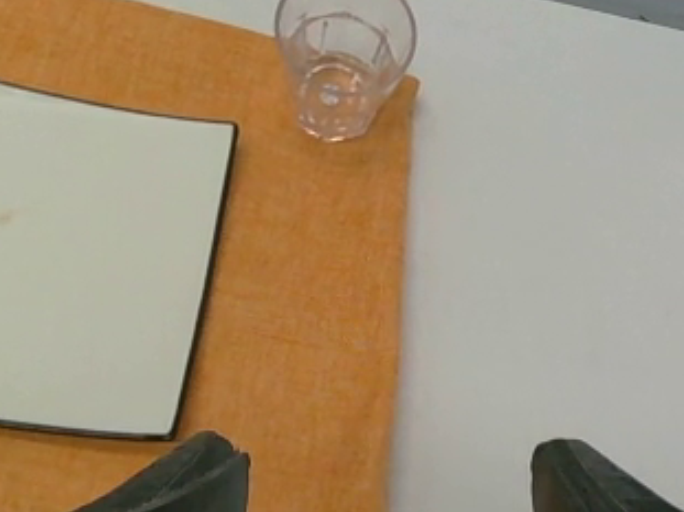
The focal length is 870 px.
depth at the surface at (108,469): 45.3 centimeters
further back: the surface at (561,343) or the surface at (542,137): the surface at (542,137)
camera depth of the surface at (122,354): 47.6 centimeters
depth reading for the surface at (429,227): 57.4 centimeters
